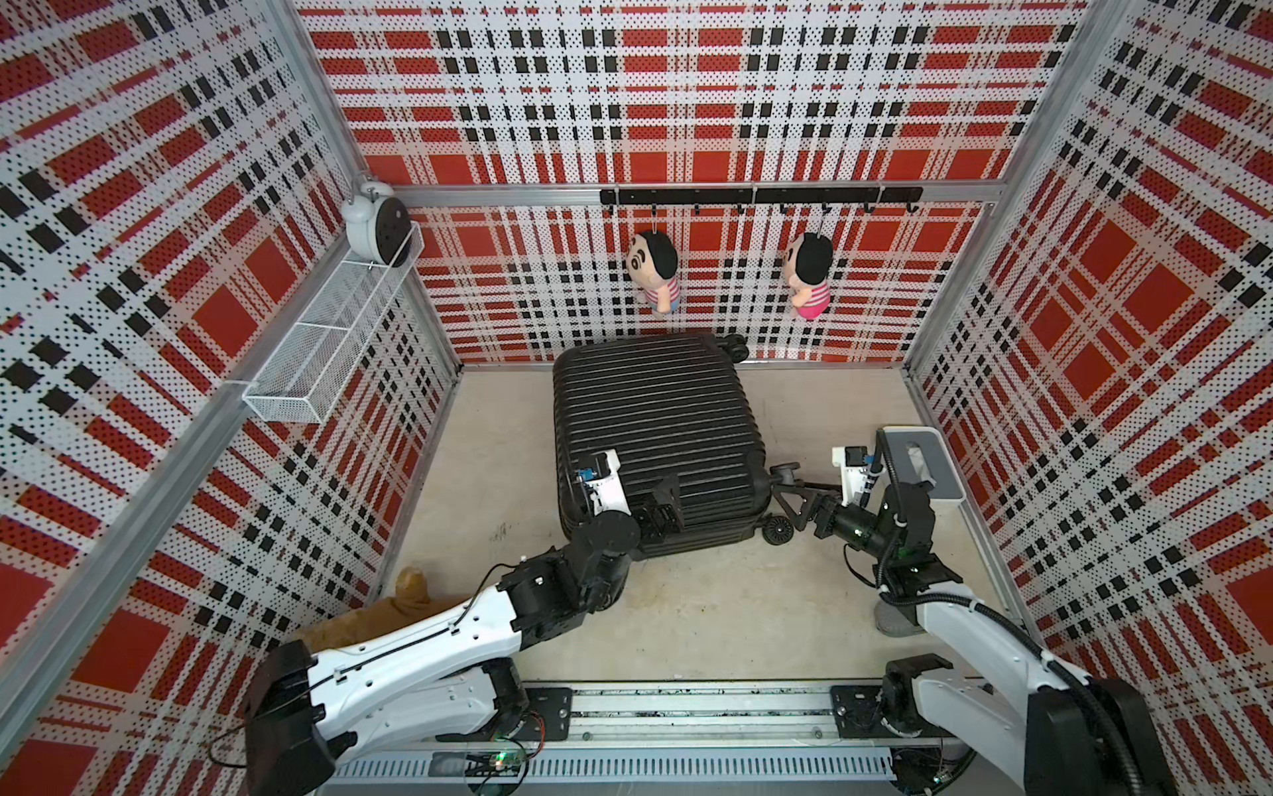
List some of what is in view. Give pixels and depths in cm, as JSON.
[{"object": "plush doll blue shorts", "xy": [654, 258], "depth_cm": 93.0}, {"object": "aluminium base rail", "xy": [545, 731], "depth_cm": 73.0}, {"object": "white round alarm clock", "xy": [379, 227], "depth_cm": 79.1}, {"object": "plush doll pink outfit", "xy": [809, 259], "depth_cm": 95.7}, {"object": "white wire mesh shelf", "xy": [302, 381], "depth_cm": 69.7}]
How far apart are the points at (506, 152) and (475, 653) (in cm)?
81.1
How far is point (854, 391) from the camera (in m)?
1.203
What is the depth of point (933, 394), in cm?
120.6
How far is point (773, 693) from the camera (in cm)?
77.8
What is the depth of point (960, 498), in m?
0.927
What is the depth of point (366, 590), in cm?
92.2
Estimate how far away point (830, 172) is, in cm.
91.0
